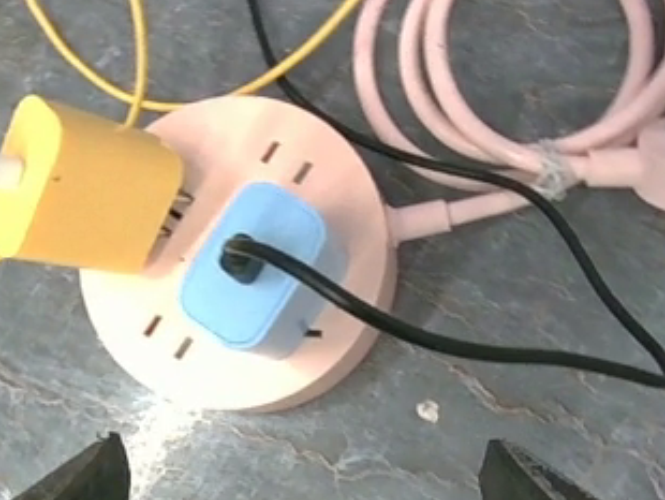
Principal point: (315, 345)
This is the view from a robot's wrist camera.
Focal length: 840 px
Operator: Give three numbers, x, y, z, in mm: the position of the yellow plug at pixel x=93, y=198 relative to the camera, with axes x right, y down, z forward.
Robot: (-61, -40, 229)
Operator: What is the camera-relative position of the blue charger, in mm, with the axes x right, y down, z forward?
Robot: (-13, -7, 214)
